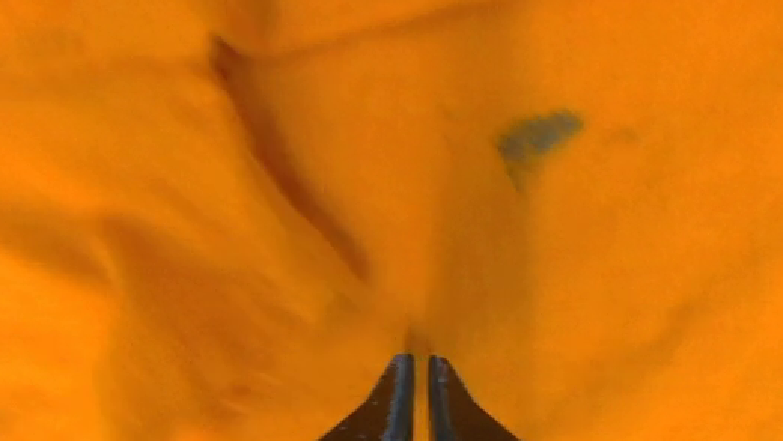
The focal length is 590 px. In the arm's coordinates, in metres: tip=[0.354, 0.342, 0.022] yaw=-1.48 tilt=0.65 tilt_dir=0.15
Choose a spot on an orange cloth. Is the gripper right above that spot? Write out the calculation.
Orange cloth: at (589, 160)
Going straight down, the gripper lands at: (420, 364)
Gap right in the image: about 0.042 m
Gap up in the image: about 0.051 m
Image right, in the arm's axes = (cos(yaw), sin(yaw)) = (cos(-1.48), sin(-1.48)) = (0.091, -0.996)
Image up, in the arm's axes = (-sin(yaw), cos(yaw)) = (0.996, 0.091)
Move = gap right * image right + gap up * image up = 0.042 * (0.091, -0.996) + 0.051 * (0.996, 0.091) = (0.055, -0.037) m
New position = tip + move = (0.354, 0.342) + (0.055, -0.037) = (0.409, 0.305) m
Length of the move = sqrt(0.055^2 + (-0.037)^2) = 0.066 m
Lined up (within 0.02 m)? 0.066 >= 0.02, so no
